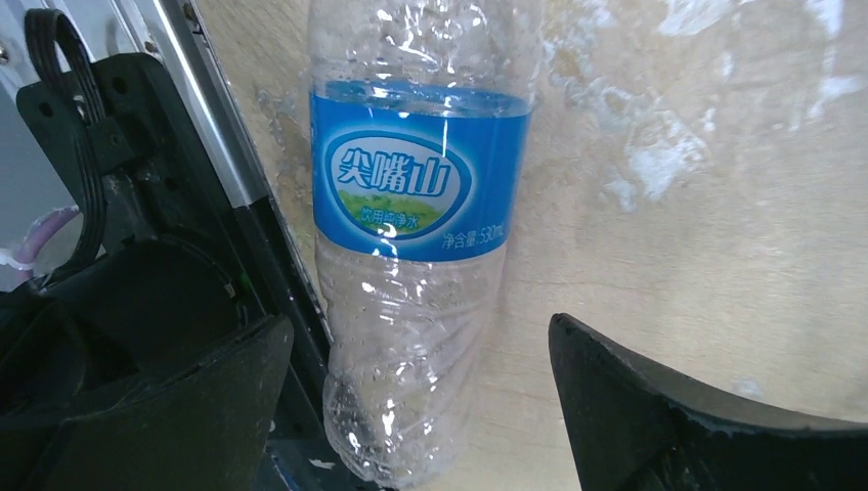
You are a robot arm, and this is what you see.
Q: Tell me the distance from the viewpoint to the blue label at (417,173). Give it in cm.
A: The depth is 10.8 centimetres.
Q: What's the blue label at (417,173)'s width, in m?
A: Looks like 0.038 metres.
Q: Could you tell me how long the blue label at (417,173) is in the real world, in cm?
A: Looks like 5.7 centimetres.
